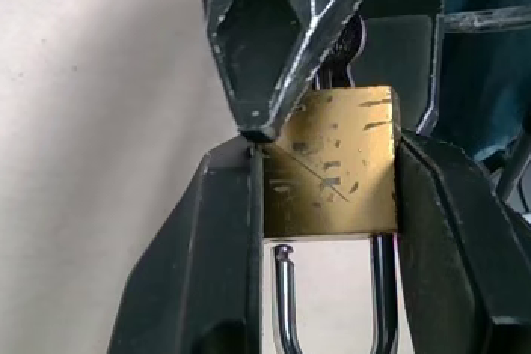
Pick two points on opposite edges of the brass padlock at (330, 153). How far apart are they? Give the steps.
Actual span ≈ 2.2 cm
Opposite edges: (329, 87), (333, 235)
Apparent span = √((333 − 329)² + (235 − 87)²) = 148 px
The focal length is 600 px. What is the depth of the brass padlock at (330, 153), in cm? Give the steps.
Depth = focal length × actual span ÷ apparent span = 600 × 2.2 ÷ 148 = 8.9 cm
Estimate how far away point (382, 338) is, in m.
0.095
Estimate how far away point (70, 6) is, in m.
0.292
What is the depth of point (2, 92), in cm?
25.0
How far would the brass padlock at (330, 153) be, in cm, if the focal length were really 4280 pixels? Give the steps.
Depth = focal length × actual span ÷ apparent span = 4280 × 2.2 ÷ 148 = 63.6 cm
